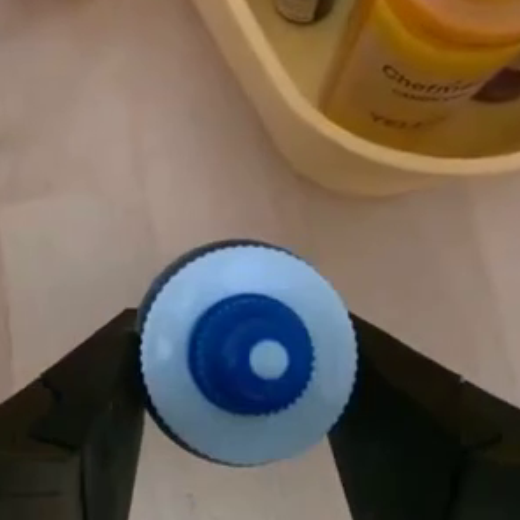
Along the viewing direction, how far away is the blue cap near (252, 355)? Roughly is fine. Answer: 7 cm or so.
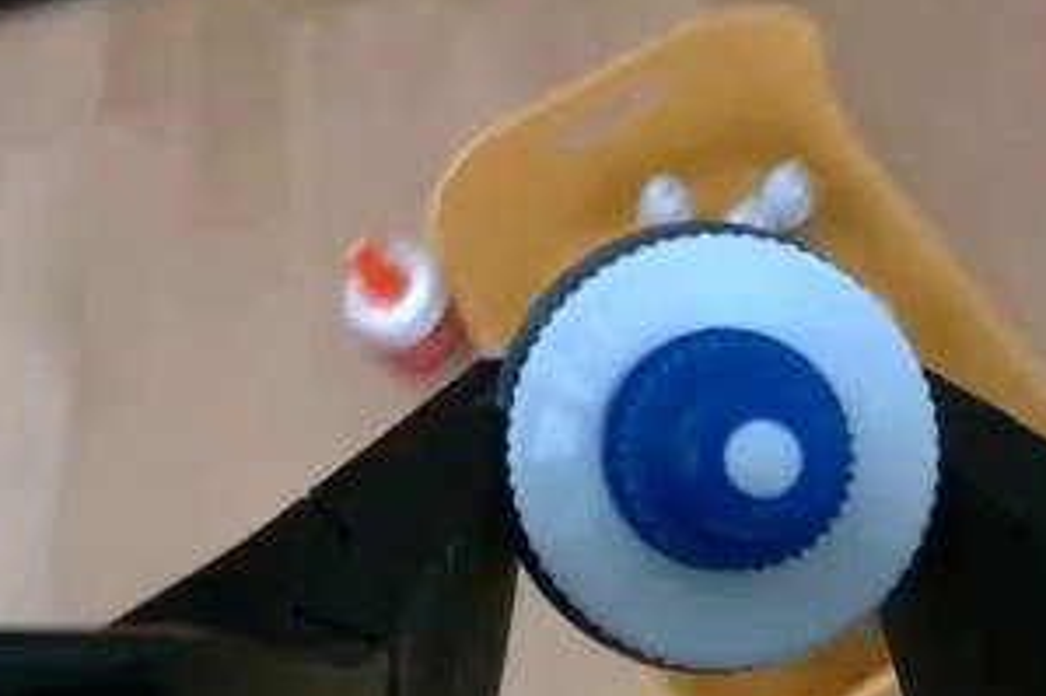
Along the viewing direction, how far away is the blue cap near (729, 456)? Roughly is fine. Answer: 7 cm or so.
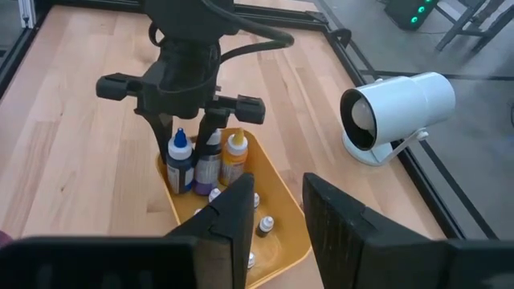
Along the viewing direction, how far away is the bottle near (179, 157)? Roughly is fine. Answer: 31 cm or so.
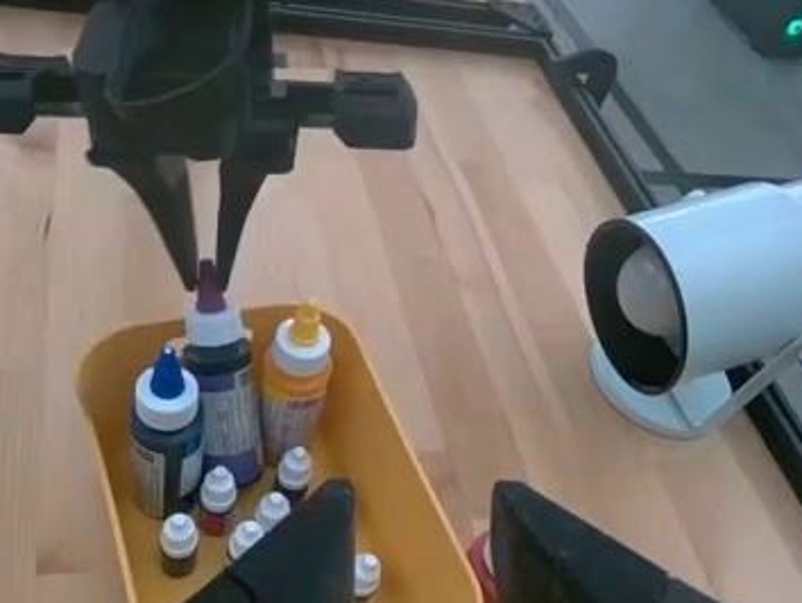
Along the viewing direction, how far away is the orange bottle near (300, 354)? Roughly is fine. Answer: 36 cm or so.
